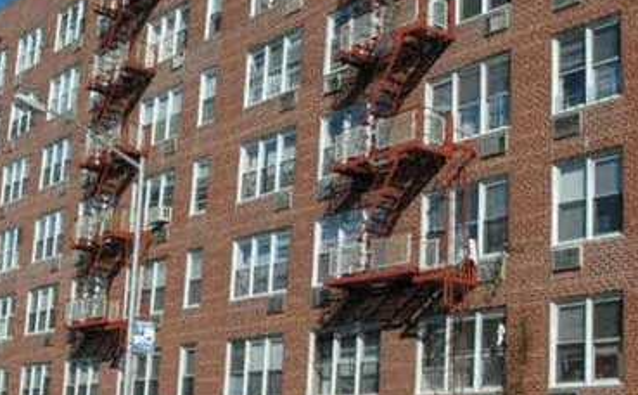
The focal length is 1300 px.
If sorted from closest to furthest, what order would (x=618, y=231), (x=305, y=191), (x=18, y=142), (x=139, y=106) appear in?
(x=618, y=231), (x=305, y=191), (x=139, y=106), (x=18, y=142)

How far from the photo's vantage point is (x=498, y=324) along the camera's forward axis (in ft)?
90.7

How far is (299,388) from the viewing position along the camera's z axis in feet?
109

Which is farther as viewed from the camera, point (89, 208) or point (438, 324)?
point (89, 208)

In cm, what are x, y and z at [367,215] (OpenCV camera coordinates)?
(119, 45, 3191)

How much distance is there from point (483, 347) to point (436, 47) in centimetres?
755

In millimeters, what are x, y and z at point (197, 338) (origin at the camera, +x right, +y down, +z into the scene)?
(-3527, 4108, 37898)

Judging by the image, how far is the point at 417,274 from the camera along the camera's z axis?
2909 cm

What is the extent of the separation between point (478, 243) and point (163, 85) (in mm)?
17156

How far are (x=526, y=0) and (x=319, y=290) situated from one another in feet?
30.4

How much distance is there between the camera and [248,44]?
38.8 m

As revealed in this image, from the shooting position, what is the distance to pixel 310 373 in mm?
32969

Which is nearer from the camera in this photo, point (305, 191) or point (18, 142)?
point (305, 191)

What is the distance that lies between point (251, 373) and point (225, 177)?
20.2 feet

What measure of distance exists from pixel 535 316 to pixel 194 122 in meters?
16.9

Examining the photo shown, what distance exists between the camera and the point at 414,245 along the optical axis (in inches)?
1175

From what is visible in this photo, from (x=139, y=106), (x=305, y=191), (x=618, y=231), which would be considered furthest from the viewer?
(x=139, y=106)

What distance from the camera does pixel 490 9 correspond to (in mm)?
30002

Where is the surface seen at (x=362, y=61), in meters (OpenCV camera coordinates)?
(1.08, -3.39, 32.55)

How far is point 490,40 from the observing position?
2965 centimetres

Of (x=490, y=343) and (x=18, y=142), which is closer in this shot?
(x=490, y=343)

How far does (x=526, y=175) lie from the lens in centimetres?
2767

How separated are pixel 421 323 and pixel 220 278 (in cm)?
936
